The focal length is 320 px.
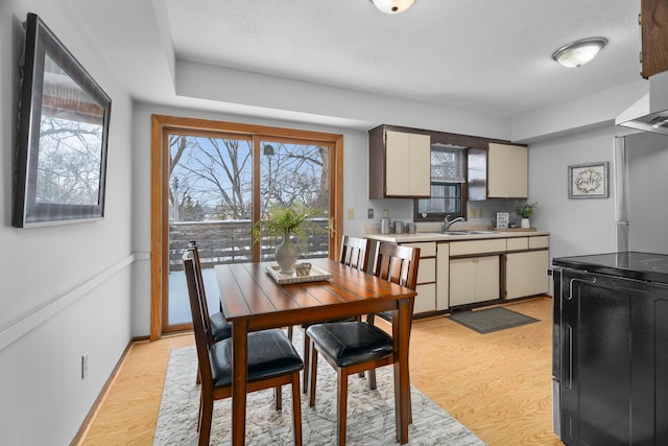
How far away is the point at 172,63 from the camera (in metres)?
2.43

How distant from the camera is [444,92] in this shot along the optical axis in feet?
11.4

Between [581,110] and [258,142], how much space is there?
3564 mm

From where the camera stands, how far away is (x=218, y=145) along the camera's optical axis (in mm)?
3219

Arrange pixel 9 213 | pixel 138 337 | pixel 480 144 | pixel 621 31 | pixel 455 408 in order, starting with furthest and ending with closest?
1. pixel 480 144
2. pixel 138 337
3. pixel 621 31
4. pixel 455 408
5. pixel 9 213

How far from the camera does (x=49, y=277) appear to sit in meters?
1.40

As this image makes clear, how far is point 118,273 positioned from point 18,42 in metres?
1.73

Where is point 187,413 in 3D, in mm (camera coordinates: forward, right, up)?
(1868, -852, -1104)

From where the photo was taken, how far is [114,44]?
74.2 inches

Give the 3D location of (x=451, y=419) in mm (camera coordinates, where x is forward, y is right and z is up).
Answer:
(1814, 663, -1108)

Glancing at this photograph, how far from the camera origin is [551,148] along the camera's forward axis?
4234 millimetres

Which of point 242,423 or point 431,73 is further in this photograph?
point 431,73

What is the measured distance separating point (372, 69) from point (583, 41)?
1.60 meters

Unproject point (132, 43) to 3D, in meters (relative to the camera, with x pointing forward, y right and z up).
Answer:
(1.88, -1.18, 1.05)

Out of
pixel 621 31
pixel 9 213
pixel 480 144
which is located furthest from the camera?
pixel 480 144

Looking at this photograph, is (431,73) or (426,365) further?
(431,73)

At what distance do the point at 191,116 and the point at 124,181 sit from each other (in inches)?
33.9

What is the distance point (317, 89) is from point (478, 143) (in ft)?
7.43

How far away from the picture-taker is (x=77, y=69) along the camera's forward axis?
1513mm

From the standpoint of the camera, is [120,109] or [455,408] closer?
[455,408]

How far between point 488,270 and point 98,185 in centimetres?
386

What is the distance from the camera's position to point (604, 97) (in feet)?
11.0

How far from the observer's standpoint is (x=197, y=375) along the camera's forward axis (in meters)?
2.18
